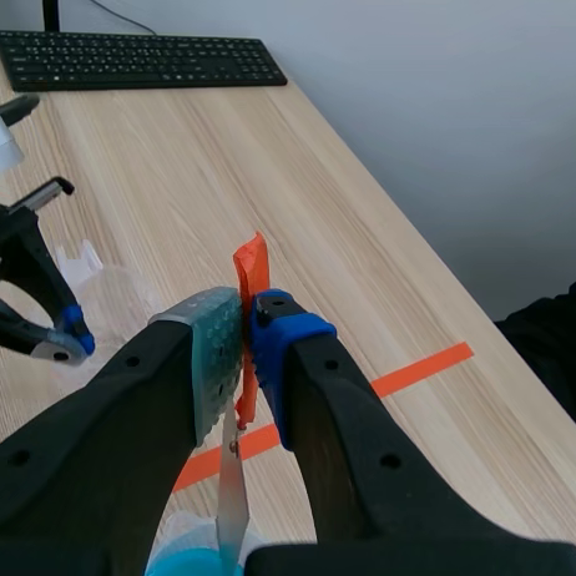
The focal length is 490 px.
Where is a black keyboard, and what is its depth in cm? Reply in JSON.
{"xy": [139, 56], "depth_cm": 70.4}
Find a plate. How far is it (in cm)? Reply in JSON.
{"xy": [185, 574], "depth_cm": 33.1}
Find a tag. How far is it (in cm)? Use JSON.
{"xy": [252, 268], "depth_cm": 12.3}
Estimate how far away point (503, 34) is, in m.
0.766
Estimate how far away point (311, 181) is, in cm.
67.6
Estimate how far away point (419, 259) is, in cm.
64.5
